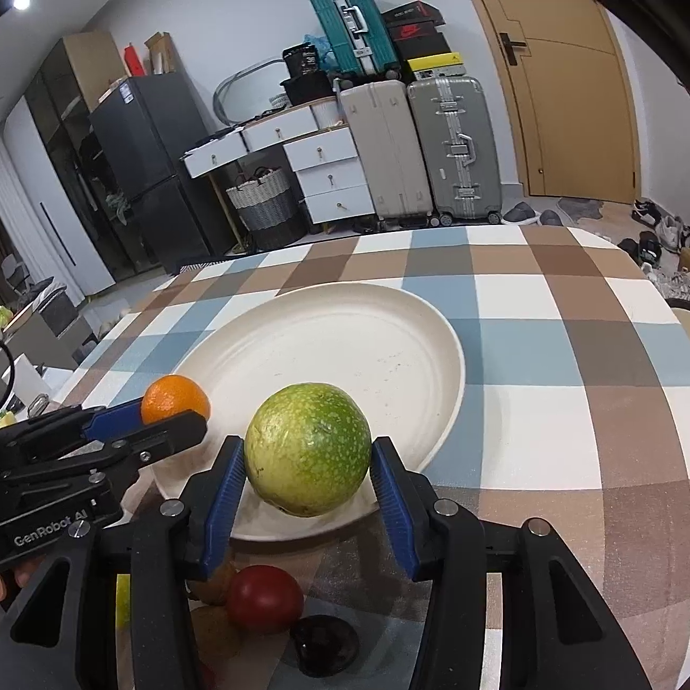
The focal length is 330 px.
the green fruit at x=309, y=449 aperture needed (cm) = 4
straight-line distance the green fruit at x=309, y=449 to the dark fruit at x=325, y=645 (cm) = 7
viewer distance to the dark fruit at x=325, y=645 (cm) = 8
